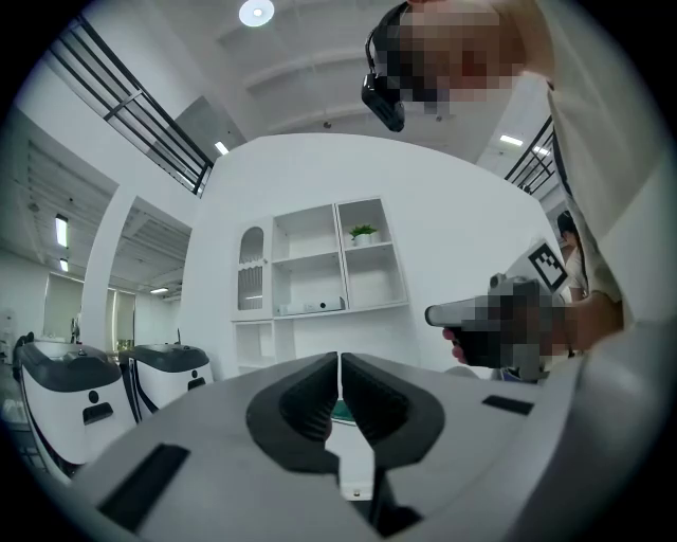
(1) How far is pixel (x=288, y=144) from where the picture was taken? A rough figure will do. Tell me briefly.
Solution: Somewhere near 5 feet.
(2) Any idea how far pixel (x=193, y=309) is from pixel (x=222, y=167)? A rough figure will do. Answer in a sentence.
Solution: I get 7 feet.
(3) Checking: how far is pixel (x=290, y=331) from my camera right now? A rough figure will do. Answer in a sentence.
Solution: Pixel (x=290, y=331) sits about 3 feet away.
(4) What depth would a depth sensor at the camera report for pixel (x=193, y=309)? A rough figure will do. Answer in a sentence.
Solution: The camera is 4 feet from pixel (x=193, y=309).
